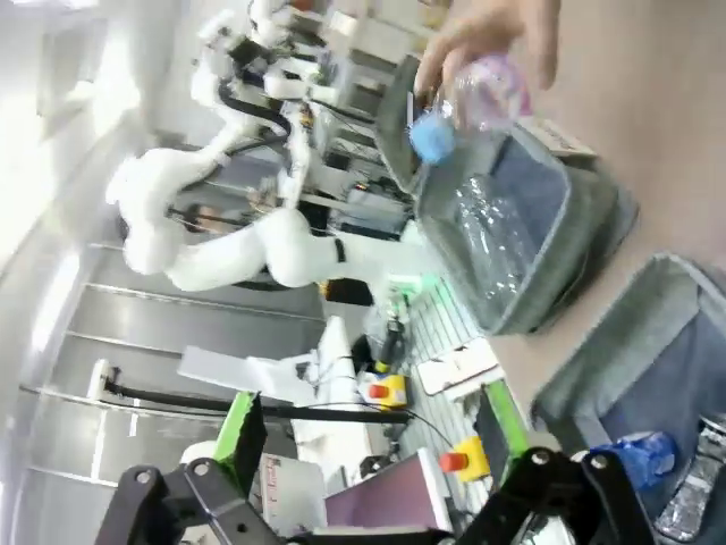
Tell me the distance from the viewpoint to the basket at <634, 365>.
Approximately 34.0 cm
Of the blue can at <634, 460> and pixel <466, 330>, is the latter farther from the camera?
Yes
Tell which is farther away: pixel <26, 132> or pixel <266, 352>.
Pixel <266, 352>
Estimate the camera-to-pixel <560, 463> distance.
Approximately 9.2 cm
